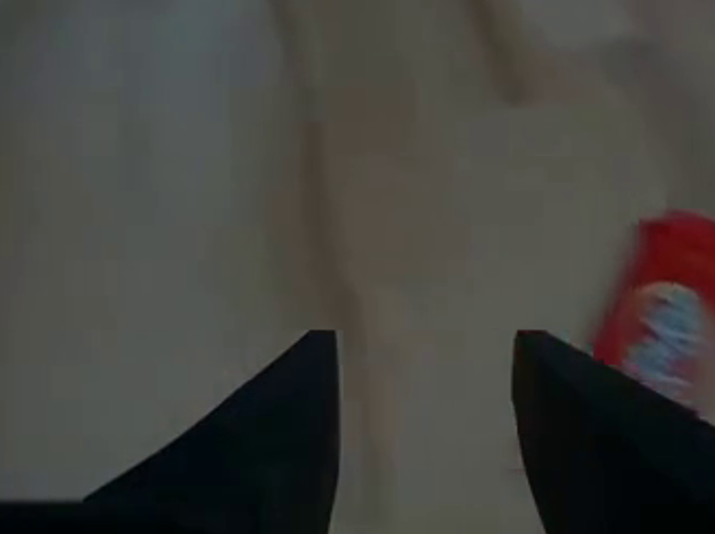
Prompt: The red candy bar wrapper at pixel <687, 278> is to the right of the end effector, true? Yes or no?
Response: yes

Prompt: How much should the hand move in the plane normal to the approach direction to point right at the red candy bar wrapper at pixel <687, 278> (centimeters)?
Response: 8.2 cm to the right and 2.7 cm down

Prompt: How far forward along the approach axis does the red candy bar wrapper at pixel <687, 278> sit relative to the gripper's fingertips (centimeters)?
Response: 9.2 cm

